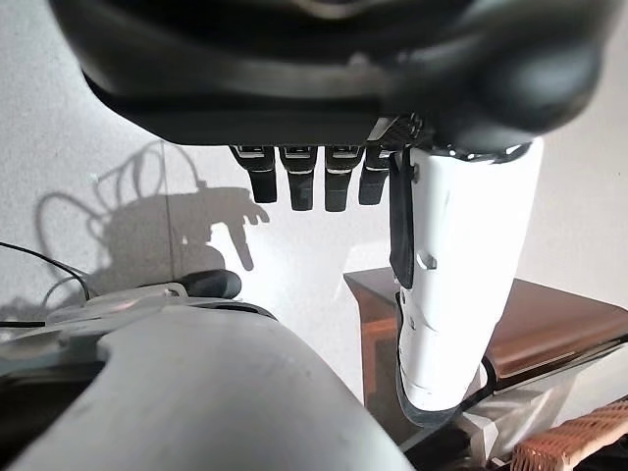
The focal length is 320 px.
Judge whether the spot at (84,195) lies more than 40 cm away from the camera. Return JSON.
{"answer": true}
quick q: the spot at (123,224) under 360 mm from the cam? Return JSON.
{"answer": false}
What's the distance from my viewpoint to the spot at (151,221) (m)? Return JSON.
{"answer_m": 0.641}
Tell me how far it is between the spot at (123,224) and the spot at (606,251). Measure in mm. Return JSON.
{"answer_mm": 1320}
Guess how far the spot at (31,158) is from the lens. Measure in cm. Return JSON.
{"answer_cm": 57.0}
